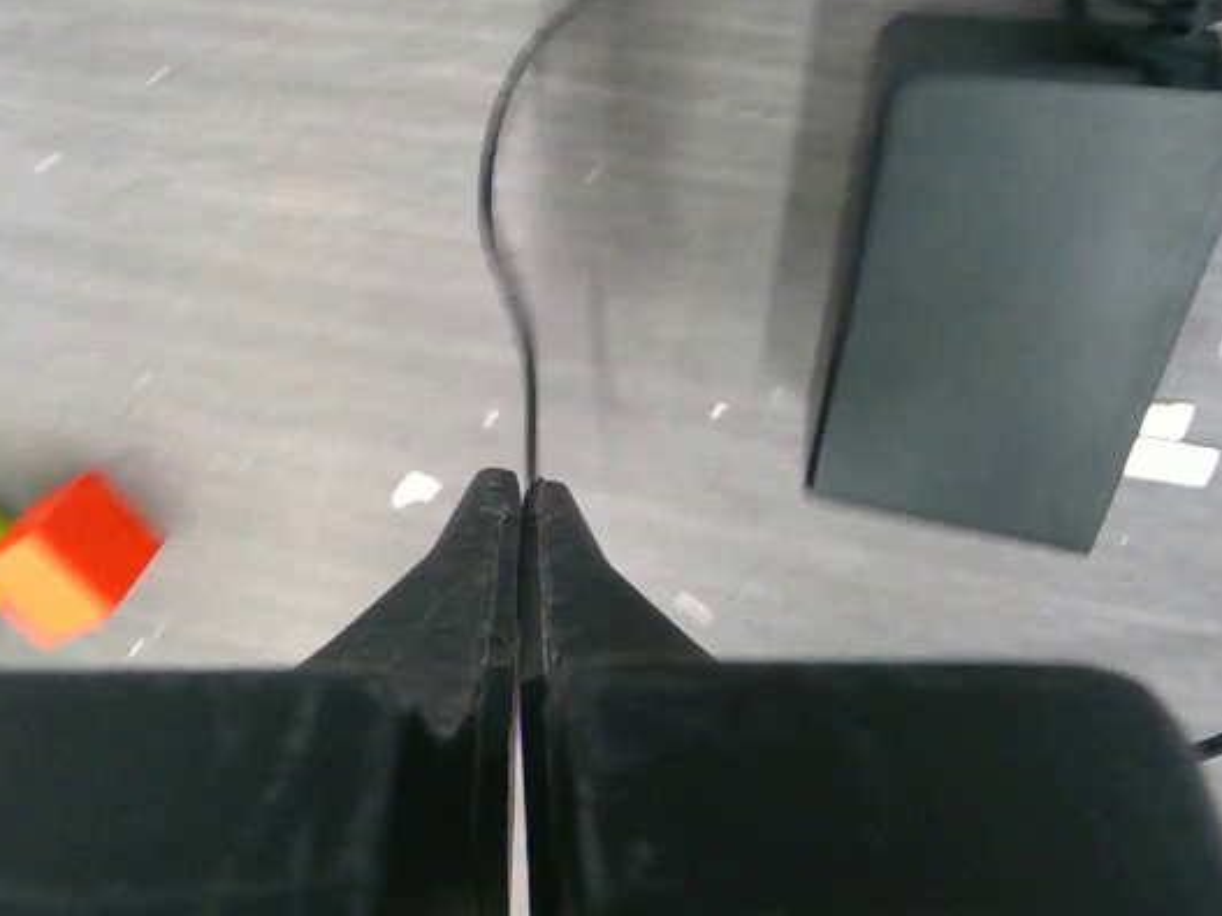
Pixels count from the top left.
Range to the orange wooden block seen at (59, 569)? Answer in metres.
Approx. 0.215 metres
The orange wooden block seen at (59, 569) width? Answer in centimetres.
Approx. 3.5 centimetres
